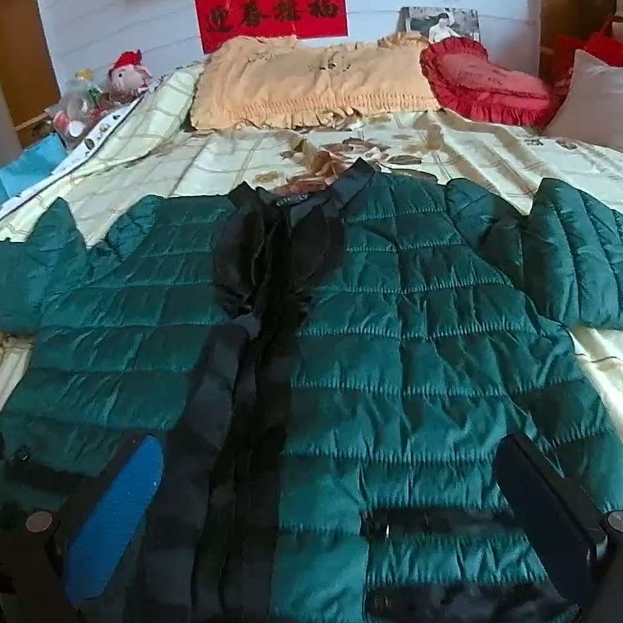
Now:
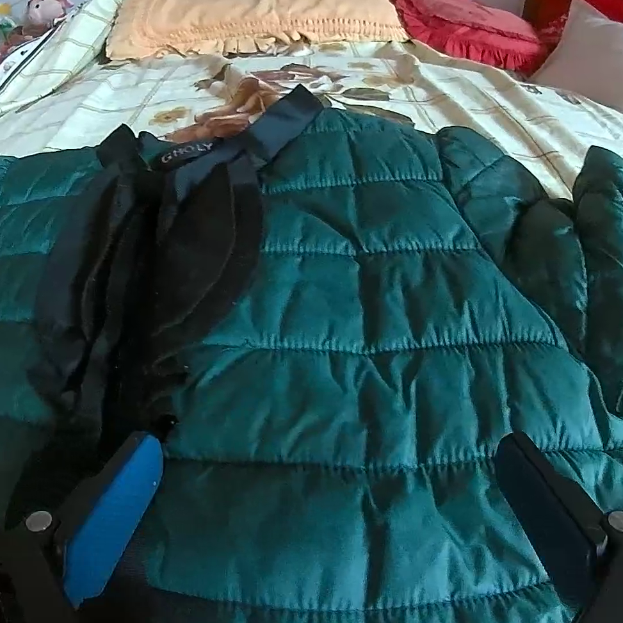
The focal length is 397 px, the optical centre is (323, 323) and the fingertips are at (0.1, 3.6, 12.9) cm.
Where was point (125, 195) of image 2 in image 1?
[261, 221]
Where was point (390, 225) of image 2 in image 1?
[414, 234]
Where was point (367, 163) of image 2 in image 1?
[402, 203]
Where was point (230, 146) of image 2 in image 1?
[320, 196]
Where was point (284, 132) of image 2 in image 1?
[353, 187]
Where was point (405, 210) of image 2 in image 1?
[423, 228]
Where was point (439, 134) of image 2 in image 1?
[447, 184]
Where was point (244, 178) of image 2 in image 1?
[331, 214]
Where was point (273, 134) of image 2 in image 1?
[346, 189]
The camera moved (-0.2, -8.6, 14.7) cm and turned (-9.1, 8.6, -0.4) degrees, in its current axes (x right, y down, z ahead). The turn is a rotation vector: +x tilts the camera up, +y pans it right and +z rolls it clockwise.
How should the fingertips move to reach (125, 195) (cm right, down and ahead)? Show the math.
In image 1: (261, 221)
Lens distortion: too large to triangulate
Estimated depth ~ 19.8 cm
Right of the camera ~ -11.3 cm
Down from the camera ~ -7.3 cm
Offset = (right, down, depth) - fingertips = (-11.3, -7.3, 19.8) - (0.1, 3.6, 12.9) = (-11.4, -10.9, 6.9) cm
If I closed now, would that point be between the fingertips? no
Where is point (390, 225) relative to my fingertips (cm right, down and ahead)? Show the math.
In image 1: (414, 234)
Lens distortion: small
Corrected for the turn = (414, 234) rotated by (9.1, -8.6, 0.4) degrees = (357, 168)
Parallax in y = 168 - 225 = -57 px
Pixels from centre = 168 - 323 = -155 px
Depth = (focal length * move down - pixels from centre * move ahead) / parallax = (397 * (-8.6) - (-155) * 14.7) / (-57) = (-3414.2 - (-2278.5)) / (-57) = -1135.7 / (-57) = 19.9 cm
Right of the camera ~ 3.5 cm
Down from the camera ~ -5.1 cm
Offset = (right, down, depth) - fingertips = (3.5, -5.1, 19.9) - (0.1, 3.6, 12.9) = (3.4, -8.7, 7.0) cm
If I closed now, would that point be between the fingertips? no
